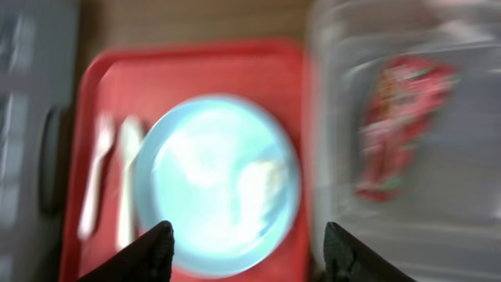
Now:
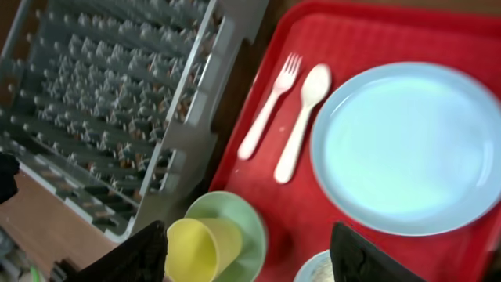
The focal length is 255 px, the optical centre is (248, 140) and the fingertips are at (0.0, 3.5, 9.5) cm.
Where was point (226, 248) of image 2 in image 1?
out of view
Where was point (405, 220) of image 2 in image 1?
[240, 253]
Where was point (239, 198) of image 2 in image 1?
out of view
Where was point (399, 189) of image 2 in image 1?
[228, 224]
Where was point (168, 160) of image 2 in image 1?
out of view
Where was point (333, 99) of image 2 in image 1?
[145, 150]
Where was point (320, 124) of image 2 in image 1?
[141, 180]
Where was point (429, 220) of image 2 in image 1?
[256, 247]
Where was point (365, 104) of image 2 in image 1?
[177, 147]
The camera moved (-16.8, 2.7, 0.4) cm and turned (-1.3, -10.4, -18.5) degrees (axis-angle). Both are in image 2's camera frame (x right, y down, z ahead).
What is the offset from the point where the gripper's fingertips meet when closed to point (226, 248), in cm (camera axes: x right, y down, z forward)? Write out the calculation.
In image 1: out of view, so can't triangulate
Depth by eye ≈ 27.8 cm
Right of the camera ≈ -2.3 cm
Down from the camera ≈ 11.9 cm
From the fingertips = (right, down, depth) - fingertips = (-2.3, 11.9, 27.8) - (0.0, 3.5, 9.5) = (-2.3, 8.4, 18.3) cm
Would closing now pinch that exact spot? no
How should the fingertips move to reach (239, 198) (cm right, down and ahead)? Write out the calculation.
In image 1: out of view, so can't triangulate
Depth by eye ≈ 30.9 cm
Right of the camera = (x - centre x) * depth / focal length = (239 - 248) * 30.9 / 255 = -1.1 cm
Down from the camera = (y - centre y) * depth / focal length = (198 - 140) * 30.9 / 255 = 7.0 cm
From the fingertips = (right, down, depth) - fingertips = (-1.1, 7.0, 30.9) - (0.0, 3.5, 9.5) = (-1.1, 3.5, 21.4) cm
Would closing now pinch that exact spot? no
